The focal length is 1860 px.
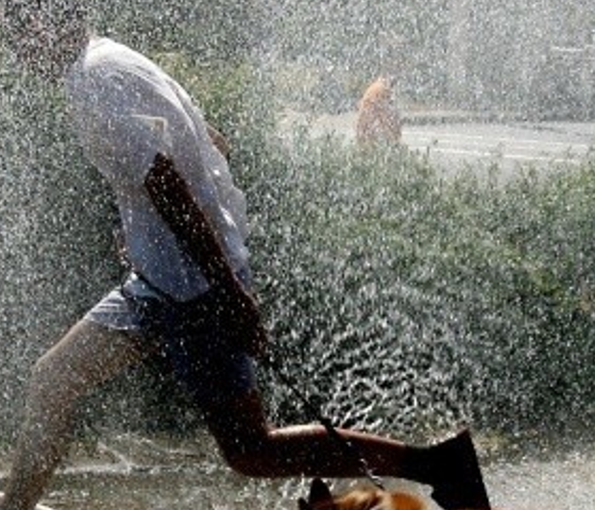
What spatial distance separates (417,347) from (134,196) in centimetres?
344

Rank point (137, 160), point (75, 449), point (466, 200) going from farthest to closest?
point (466, 200)
point (75, 449)
point (137, 160)

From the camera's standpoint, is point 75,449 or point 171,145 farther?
point 75,449

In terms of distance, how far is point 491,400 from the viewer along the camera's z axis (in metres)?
8.65

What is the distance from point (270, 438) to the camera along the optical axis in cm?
568

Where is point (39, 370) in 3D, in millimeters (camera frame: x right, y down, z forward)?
(-791, 355, 5708)

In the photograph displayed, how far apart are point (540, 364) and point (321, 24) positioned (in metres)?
6.09

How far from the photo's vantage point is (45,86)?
8.49 metres

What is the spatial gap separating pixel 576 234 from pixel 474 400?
1.10 m

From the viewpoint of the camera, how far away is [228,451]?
567cm

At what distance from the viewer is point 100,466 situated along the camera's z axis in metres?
7.69

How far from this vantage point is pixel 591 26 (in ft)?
113

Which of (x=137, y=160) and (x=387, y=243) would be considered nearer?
(x=137, y=160)

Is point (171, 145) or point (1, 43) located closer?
point (171, 145)

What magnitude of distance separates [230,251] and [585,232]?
3.97 meters

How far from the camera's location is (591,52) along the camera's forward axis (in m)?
32.4

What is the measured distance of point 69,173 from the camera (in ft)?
27.6

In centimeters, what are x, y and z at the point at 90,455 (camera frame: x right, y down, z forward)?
(-88, 85, 790)

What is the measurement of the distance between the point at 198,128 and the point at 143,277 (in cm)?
48

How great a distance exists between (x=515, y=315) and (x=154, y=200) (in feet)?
12.3

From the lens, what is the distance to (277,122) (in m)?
9.20

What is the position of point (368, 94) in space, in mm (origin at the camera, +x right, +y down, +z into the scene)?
(530, -1193, 13872)

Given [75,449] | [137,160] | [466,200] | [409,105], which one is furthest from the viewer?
[409,105]
